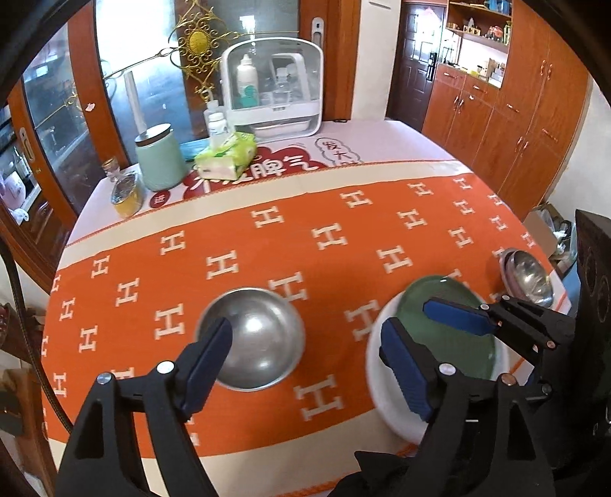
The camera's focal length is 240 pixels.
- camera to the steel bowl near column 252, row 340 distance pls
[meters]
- approximately 0.246 m
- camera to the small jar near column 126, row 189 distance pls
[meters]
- approximately 0.399 m
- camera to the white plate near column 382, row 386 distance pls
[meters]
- approximately 0.219 m
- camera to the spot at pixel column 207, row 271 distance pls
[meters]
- approximately 0.330 m
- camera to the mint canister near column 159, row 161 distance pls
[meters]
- approximately 0.404 m
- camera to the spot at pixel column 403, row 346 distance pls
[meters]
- approximately 0.088 m
